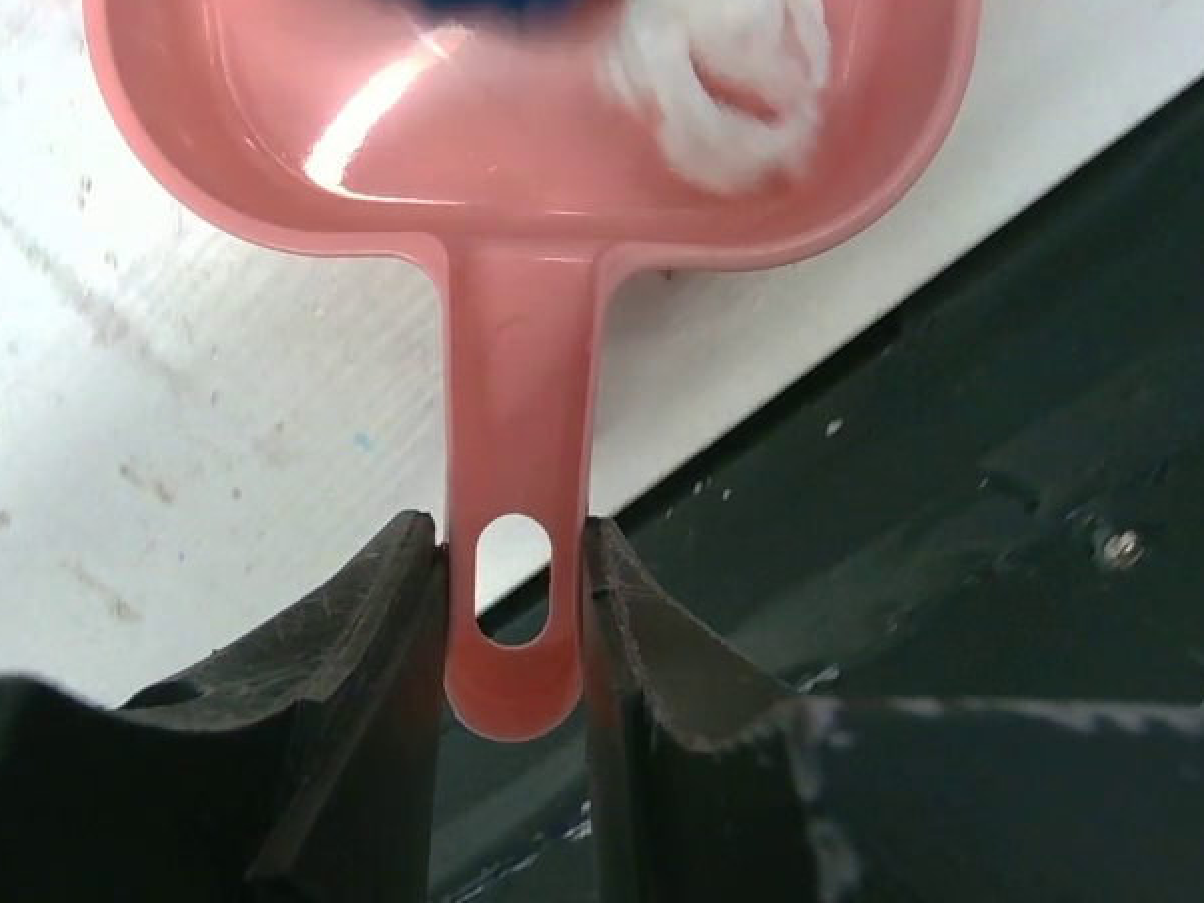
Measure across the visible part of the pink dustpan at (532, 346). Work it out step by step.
Physical size ~ 12.0 cm
Edge pixels: (532, 32), (532, 736)
Size in the image = 736 - 32 = 704 px
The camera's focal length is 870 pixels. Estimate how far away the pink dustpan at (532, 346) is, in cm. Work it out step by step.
Distance from the camera = focal length * physical size / size in the image = 870 * 12.0 / 704 = 14.8 cm
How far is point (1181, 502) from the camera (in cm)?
19.7
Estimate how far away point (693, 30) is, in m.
0.144
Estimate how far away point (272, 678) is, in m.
0.078
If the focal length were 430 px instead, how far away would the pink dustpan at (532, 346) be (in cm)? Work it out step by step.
Distance from the camera = focal length * physical size / size in the image = 430 * 12.0 / 704 = 7.3 cm
